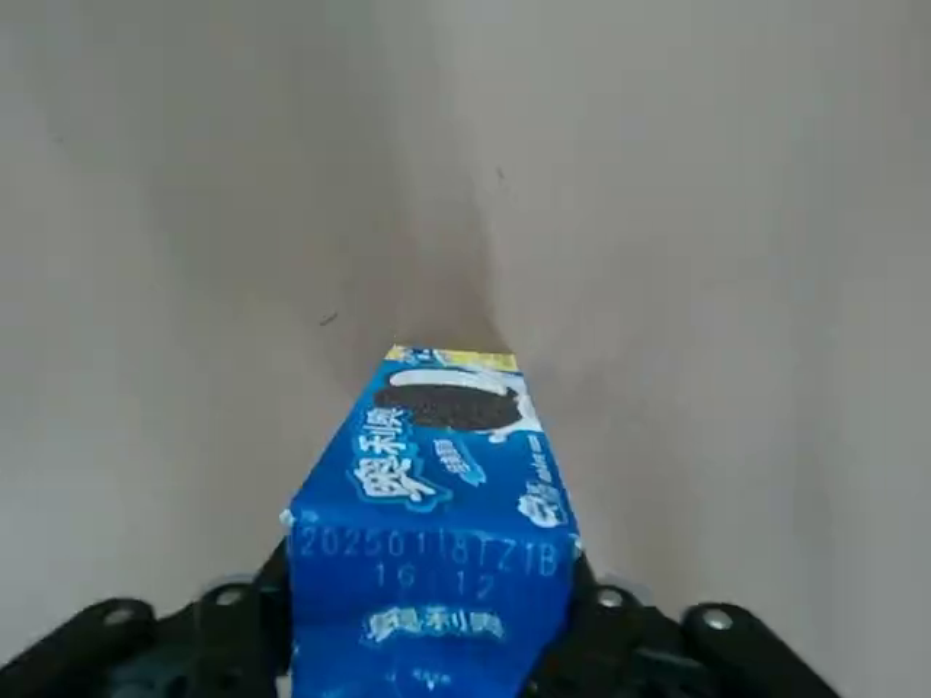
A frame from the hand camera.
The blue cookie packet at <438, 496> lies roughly 0.04m from the fingertips.
